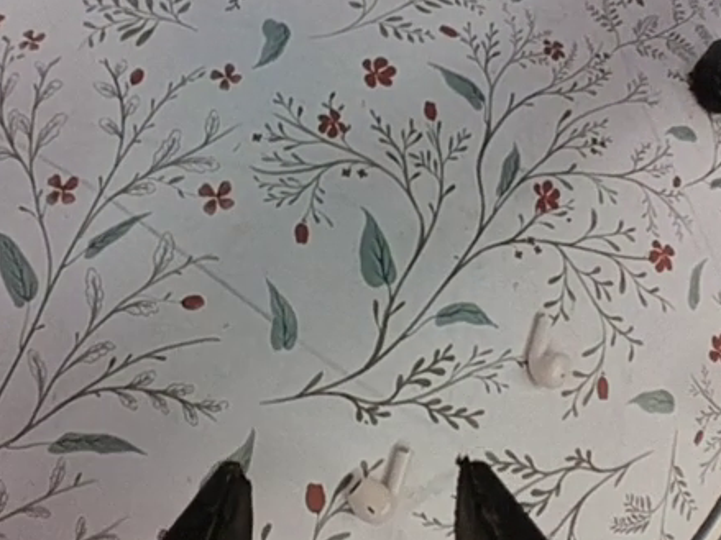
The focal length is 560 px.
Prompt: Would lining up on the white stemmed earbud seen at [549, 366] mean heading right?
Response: yes

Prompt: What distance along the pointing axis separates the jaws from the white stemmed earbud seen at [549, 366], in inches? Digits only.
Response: 4.2

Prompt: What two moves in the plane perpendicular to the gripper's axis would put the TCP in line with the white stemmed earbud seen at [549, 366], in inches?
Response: 3.2 to the right and 2.8 down

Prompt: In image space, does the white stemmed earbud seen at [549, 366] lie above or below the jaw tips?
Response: above

